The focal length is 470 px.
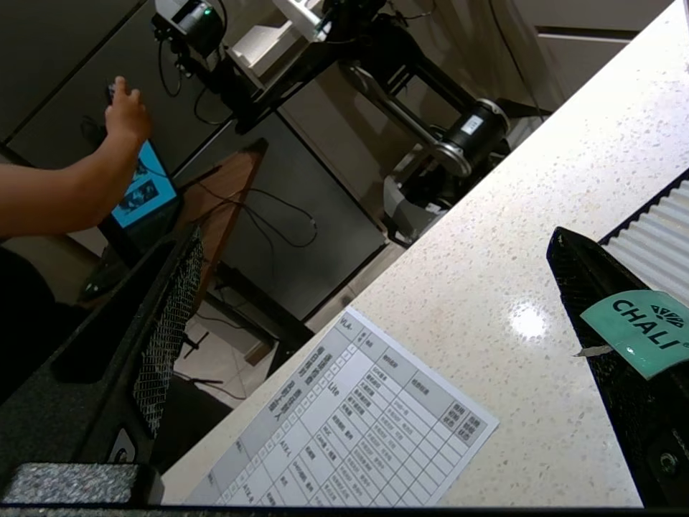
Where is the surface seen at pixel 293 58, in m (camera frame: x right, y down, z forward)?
(-0.161, -0.627, 1.471)

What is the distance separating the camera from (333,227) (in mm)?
1852

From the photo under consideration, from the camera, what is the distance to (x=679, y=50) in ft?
1.424

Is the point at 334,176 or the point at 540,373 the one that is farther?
the point at 334,176

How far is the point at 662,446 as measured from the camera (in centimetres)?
8.2

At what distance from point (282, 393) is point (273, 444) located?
0.053 meters

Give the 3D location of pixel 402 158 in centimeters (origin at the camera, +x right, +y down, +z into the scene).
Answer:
(22.7, -38.9, 183.0)

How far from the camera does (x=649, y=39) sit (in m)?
0.466

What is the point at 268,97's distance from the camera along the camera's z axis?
47.91 inches

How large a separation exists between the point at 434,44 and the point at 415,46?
0.477 metres

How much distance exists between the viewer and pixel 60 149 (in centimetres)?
129.3

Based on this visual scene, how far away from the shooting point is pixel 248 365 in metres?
1.966

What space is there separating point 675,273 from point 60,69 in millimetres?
1443

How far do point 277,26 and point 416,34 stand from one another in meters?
0.470

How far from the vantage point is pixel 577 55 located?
1.273 metres

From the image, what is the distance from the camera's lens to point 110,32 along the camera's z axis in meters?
1.223

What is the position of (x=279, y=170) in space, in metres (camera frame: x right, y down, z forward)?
(-0.229, -0.310, 1.655)

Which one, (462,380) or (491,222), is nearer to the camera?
(462,380)

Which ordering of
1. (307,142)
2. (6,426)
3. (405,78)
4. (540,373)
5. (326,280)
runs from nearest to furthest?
(6,426) → (540,373) → (405,78) → (307,142) → (326,280)

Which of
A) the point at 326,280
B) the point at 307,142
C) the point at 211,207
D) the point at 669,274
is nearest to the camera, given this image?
the point at 669,274

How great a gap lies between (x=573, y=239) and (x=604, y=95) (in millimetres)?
423

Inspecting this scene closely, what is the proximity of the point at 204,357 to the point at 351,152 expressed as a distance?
1.152 meters

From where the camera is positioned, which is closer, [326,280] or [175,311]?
[175,311]
